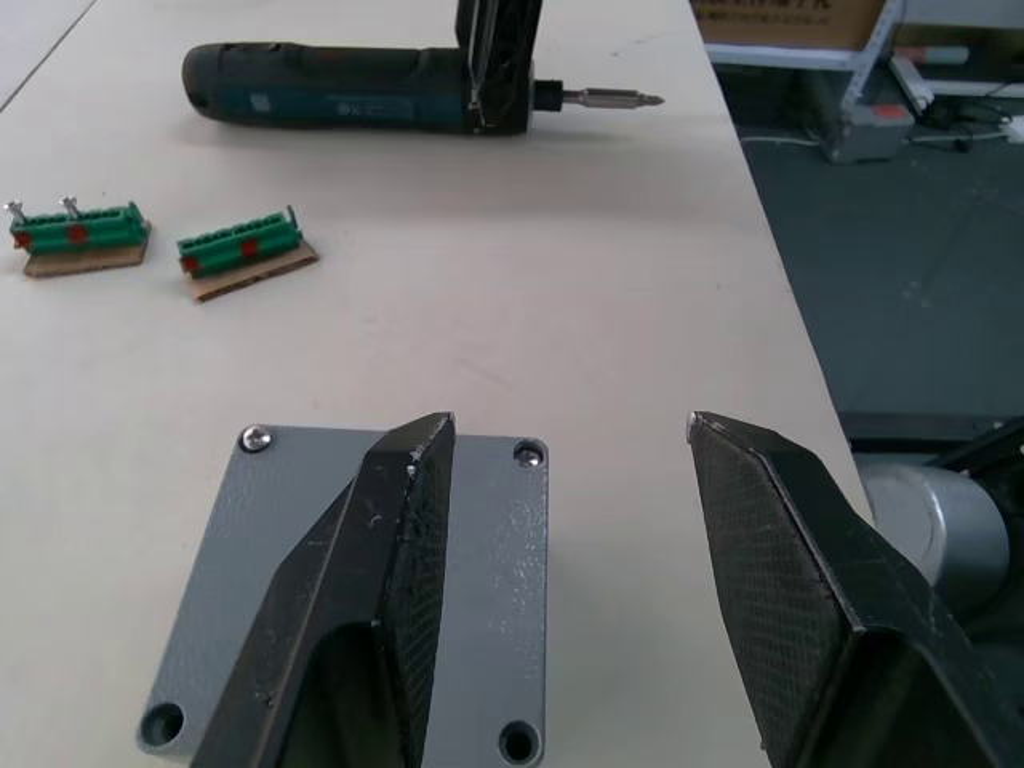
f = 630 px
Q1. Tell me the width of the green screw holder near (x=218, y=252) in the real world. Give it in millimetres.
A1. 16 mm

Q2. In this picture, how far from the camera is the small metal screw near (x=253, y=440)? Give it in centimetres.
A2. 15.1 cm

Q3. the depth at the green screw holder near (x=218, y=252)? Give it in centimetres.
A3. 24.9 cm

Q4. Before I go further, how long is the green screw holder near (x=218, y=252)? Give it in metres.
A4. 0.048 m

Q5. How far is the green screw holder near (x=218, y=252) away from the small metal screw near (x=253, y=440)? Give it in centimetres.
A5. 13.1 cm

